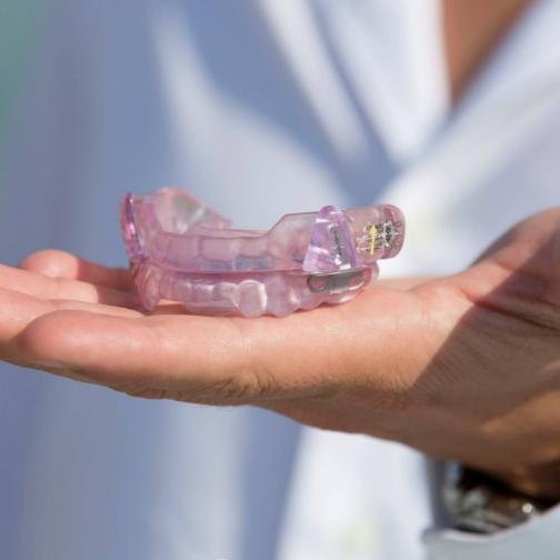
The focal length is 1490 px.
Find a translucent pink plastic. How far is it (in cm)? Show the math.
Pixel: (252, 258)
Edge pixels: (128, 253), (392, 256)
Apparent size = sqrt((392 - 128)^2 + (256 - 253)^2) = 264 px
Real size: about 5.8 cm
Distance = focal length * real size / apparent size = 1490 * 5.8 / 264 = 32.7 cm
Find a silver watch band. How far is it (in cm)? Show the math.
Pixel: (485, 501)
Edge pixels: (443, 488), (537, 515)
Apparent size = sqrt((537 - 443)^2 + (515 - 488)^2) = 98 px
Real size: about 2.4 cm
Distance = focal length * real size / apparent size = 1490 * 2.4 / 98 = 36.5 cm
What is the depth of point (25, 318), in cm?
27.4
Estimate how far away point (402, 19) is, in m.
0.426
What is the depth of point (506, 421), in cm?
35.0
